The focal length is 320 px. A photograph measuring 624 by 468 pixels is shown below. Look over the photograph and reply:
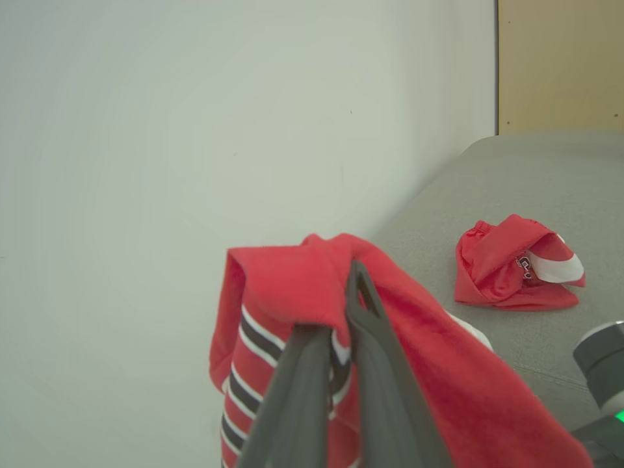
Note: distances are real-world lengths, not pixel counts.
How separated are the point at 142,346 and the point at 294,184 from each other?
1.174ft

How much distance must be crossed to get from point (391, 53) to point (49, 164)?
2.544ft

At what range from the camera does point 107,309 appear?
42.6cm

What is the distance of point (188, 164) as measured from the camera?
1.552ft

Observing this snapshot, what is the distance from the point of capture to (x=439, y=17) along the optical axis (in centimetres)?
98.9

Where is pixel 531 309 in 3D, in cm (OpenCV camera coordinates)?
(28.2, 9.8, 38.2)

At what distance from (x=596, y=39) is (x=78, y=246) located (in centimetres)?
207.5

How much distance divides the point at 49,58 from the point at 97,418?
1.413ft

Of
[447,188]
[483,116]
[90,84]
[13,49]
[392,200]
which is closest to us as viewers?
[13,49]

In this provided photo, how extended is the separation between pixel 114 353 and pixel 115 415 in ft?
0.287

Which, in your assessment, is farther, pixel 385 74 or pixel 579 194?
pixel 385 74

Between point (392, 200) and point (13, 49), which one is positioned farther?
point (392, 200)

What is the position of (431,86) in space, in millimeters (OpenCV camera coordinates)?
(394, -490, 1004)

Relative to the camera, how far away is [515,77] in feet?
5.047

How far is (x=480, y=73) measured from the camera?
4.498 feet

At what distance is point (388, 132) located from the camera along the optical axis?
0.844 m

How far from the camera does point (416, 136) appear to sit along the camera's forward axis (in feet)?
3.186

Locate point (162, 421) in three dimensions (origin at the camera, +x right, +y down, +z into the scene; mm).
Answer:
(-222, 280, 498)

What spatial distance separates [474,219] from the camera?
603mm

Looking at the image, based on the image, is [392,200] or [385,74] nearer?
[385,74]

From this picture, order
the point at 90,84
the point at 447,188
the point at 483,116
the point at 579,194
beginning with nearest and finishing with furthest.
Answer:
the point at 90,84, the point at 579,194, the point at 447,188, the point at 483,116

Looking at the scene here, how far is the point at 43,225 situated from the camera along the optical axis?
367 mm

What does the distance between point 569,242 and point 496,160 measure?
0.494 meters
